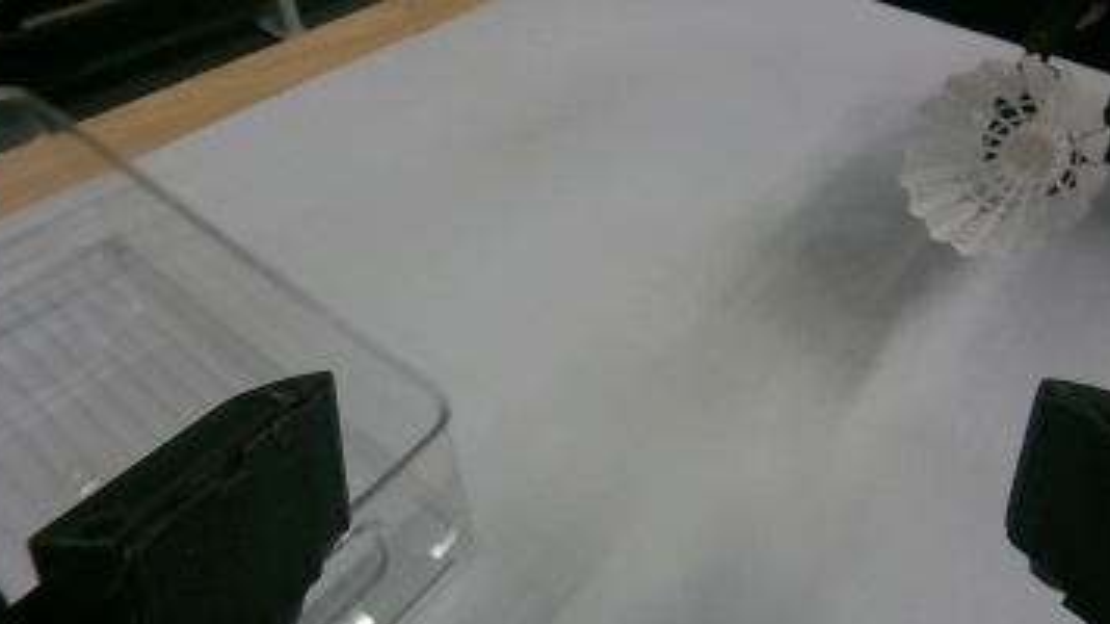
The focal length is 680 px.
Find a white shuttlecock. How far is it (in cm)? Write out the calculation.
Position in the image: (1005, 166)
Opposite edges: (908, 156), (1102, 156)
Size in pixels = 1102 - 908 = 194 px
True size ≈ 6.8 cm
Distance from the camera = focal length * true size / size in pixels = 680 * 6.8 / 194 = 23.8 cm
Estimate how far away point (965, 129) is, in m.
0.244
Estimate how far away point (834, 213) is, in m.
0.372
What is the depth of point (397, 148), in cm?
38.9
